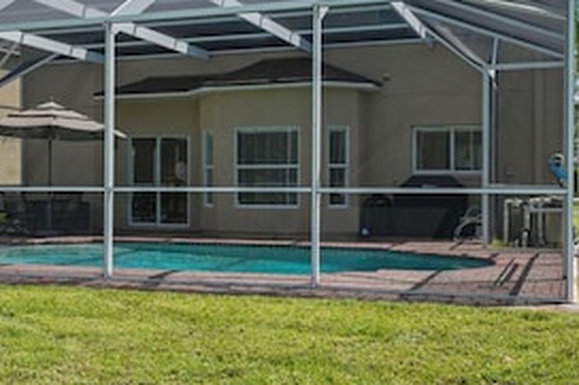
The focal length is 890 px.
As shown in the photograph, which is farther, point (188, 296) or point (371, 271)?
point (371, 271)

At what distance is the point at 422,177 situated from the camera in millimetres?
16600

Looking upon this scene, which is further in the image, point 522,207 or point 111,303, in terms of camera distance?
point 522,207

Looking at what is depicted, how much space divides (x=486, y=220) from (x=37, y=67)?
9238 mm

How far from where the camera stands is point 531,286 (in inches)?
357

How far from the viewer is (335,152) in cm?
1661

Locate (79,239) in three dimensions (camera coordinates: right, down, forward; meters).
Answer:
(-3.64, 0.81, 15.30)

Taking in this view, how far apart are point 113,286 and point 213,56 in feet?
32.4

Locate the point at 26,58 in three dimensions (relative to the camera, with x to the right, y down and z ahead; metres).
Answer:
(-5.26, -2.68, 17.48)

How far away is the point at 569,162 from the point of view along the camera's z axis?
7632mm

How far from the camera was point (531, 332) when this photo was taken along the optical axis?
256 inches

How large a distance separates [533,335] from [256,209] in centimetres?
1080

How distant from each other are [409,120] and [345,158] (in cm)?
141

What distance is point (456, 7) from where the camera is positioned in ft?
40.7

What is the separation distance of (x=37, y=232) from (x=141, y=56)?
468 centimetres

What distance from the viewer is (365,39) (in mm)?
16718

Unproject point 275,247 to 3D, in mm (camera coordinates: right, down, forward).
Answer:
(-226, 842, 13722)

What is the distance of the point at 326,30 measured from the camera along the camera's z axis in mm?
15652

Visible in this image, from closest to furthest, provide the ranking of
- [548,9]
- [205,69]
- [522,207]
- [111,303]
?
[111,303] < [548,9] < [522,207] < [205,69]

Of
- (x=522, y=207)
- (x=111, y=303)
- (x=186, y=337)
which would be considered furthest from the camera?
(x=522, y=207)

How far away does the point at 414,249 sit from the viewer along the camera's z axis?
525 inches

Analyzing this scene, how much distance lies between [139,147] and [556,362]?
1373 cm

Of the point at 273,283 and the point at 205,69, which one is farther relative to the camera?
the point at 205,69
